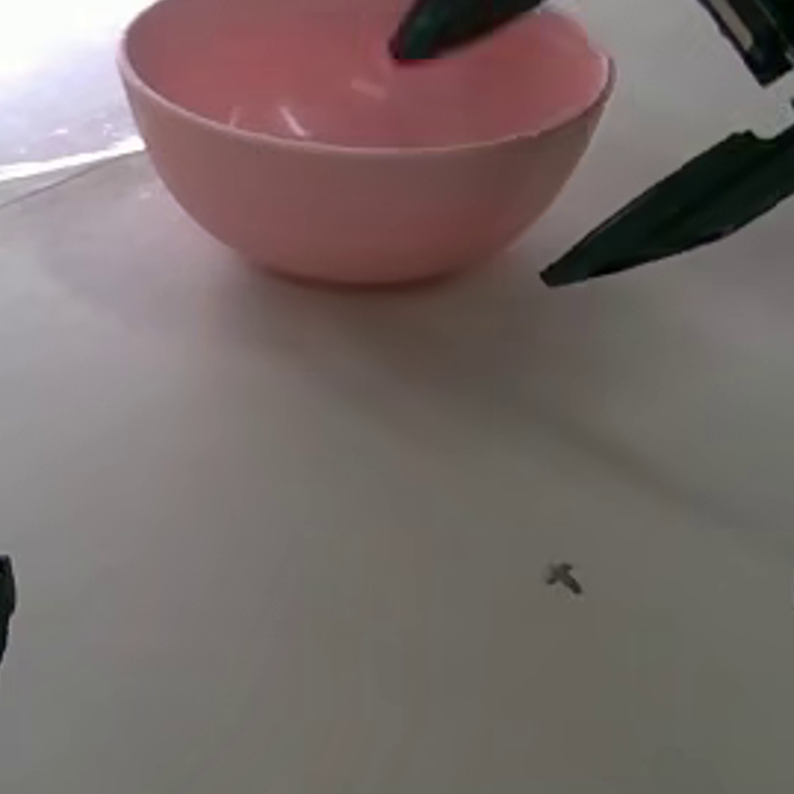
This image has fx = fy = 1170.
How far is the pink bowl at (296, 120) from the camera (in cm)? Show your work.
Physical size ≈ 11.2 cm
Edge pixels: (132, 110), (589, 140)
Apparent size = √((589 − 132)² + (140 − 110)²) = 458 px
Depth = focal length × physical size / apparent size = 1170 × 11.2 / 458 = 28.6 cm
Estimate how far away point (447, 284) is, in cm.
31.3
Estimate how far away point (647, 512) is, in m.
0.25
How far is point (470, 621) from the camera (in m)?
0.22
